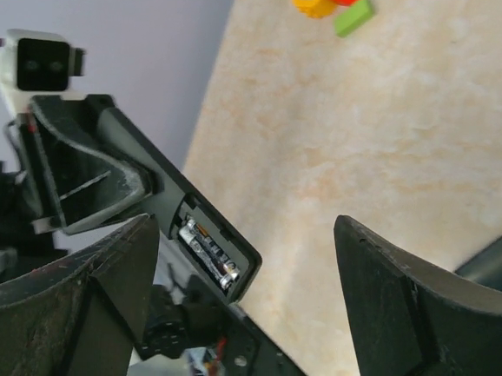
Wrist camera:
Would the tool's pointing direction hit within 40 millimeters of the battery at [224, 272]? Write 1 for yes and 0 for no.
0
